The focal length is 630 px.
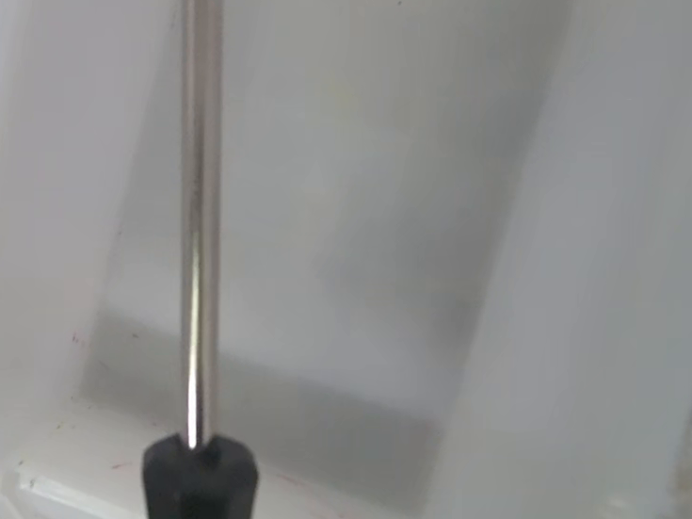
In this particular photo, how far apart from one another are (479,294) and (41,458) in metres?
0.117

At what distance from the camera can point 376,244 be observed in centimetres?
17.5

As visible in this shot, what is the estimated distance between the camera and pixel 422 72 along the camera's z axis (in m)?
0.175

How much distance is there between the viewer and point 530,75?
175 millimetres

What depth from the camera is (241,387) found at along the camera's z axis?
0.577 ft

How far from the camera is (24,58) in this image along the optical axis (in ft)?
0.374

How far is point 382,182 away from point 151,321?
0.074 meters

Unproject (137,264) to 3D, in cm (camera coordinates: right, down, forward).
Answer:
(-6.1, 0.1, 17.3)

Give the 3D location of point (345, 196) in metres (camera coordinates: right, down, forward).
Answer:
(-0.002, -0.016, 0.175)

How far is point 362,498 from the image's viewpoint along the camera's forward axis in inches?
6.92

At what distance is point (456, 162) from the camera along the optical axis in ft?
0.575

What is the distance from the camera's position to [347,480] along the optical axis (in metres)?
0.176

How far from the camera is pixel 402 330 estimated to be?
176 millimetres

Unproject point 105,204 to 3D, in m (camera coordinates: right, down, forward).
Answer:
(-0.066, -0.014, 0.162)
